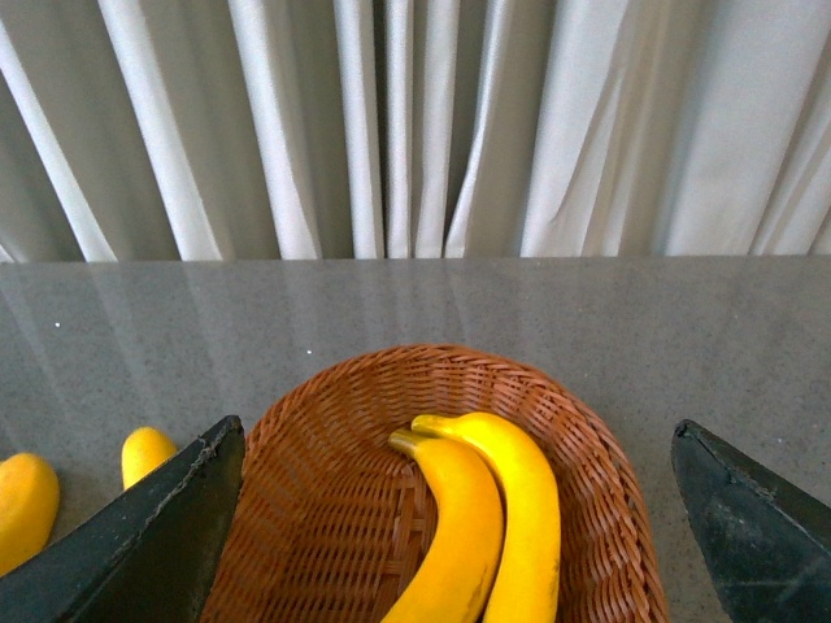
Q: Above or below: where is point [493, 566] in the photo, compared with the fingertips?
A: below
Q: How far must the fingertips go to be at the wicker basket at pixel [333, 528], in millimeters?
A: 263
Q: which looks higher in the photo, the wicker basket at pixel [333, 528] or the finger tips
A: the finger tips
